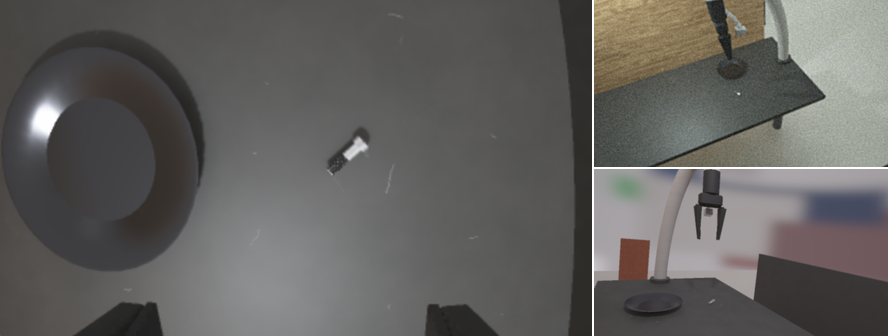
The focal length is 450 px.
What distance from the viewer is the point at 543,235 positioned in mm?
335

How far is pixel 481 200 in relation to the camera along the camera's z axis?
1.082 feet

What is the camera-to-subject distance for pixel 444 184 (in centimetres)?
32.8

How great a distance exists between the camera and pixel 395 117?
31.8cm

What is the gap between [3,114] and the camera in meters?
0.32

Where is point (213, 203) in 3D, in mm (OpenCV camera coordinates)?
(-61, 27, 335)

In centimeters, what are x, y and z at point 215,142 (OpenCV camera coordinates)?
(-5.9, -1.8, 32.5)

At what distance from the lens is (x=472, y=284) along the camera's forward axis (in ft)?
1.13

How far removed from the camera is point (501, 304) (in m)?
0.35

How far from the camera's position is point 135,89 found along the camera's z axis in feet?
1.00

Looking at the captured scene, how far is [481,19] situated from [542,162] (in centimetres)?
12.4

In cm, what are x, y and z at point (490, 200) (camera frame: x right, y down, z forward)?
(15.1, 2.7, 33.0)

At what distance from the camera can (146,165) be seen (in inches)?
12.83

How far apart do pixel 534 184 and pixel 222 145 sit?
246 millimetres
